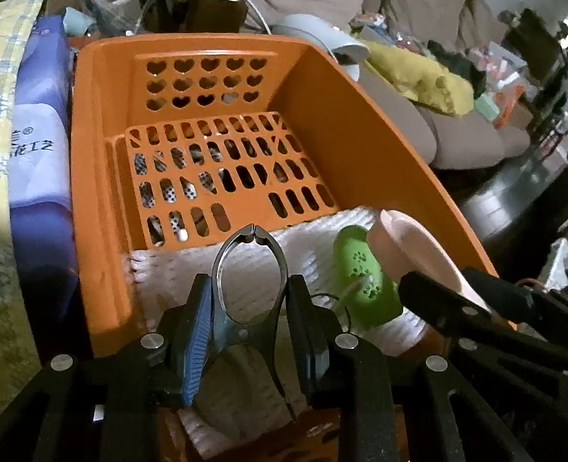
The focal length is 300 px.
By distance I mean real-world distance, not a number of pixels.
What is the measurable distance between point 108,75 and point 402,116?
0.63m

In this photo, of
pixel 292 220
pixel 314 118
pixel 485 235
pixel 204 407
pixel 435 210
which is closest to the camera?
pixel 204 407

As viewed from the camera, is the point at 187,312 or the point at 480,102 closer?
the point at 187,312

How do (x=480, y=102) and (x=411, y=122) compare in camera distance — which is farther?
(x=480, y=102)

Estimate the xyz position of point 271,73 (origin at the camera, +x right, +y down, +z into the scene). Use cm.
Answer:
(-1.0, -16.3, 28.6)

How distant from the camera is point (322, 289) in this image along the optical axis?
201 mm

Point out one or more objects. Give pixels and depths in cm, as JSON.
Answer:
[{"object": "metal clip", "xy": [251, 263], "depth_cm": 18.9}, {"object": "orange basket", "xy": [349, 135], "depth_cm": 25.7}]

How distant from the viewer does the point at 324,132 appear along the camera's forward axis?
27.7 cm

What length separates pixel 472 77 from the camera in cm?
88.4

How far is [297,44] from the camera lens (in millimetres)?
268

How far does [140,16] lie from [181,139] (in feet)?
1.01

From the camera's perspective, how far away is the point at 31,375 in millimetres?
62

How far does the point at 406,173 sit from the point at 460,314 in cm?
14.4

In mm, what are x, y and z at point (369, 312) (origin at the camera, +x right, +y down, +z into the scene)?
(55, 52, 186)

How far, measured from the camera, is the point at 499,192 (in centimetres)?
158.8

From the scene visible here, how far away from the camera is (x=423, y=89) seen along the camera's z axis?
2.285ft

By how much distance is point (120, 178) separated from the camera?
0.22 m

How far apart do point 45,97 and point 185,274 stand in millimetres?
134
